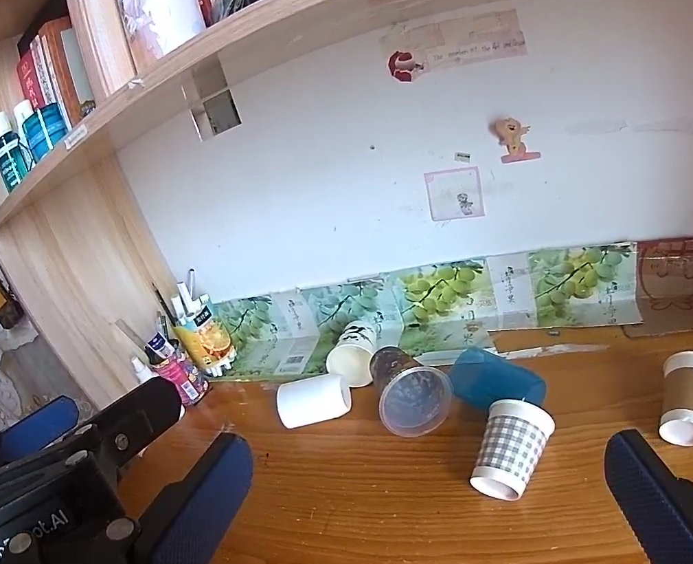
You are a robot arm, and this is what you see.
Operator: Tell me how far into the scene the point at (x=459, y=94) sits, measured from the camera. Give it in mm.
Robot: 463
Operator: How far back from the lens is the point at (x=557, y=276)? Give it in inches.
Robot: 21.3
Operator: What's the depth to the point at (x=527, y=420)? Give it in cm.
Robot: 36.2
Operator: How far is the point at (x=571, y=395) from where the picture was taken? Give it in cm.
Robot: 43.4
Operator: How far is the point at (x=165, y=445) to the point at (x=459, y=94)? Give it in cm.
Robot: 68.8
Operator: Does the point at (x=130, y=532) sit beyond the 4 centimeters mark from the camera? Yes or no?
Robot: yes
